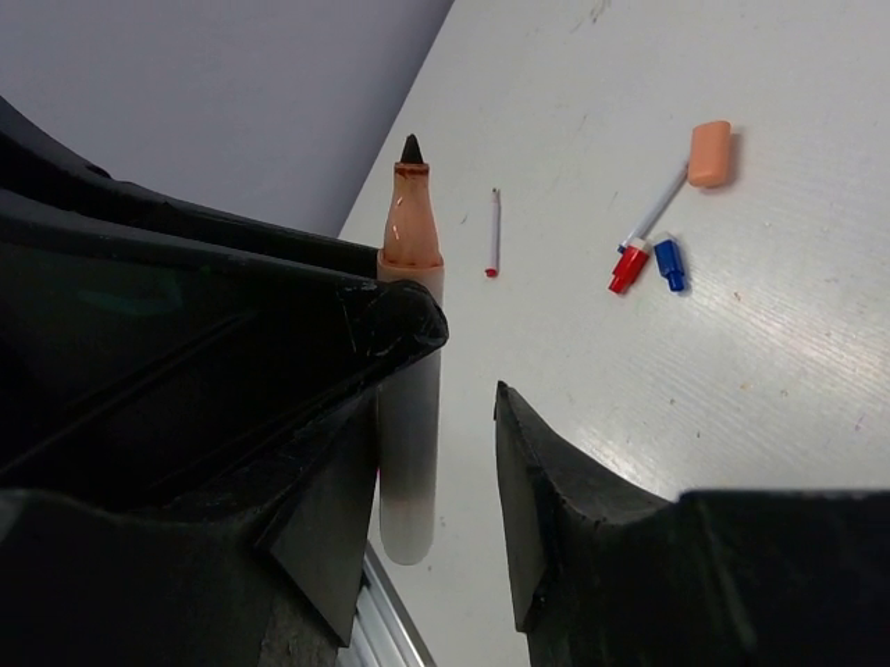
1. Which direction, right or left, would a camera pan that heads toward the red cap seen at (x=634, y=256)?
right
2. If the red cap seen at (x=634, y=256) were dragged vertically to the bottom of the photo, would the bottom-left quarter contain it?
no
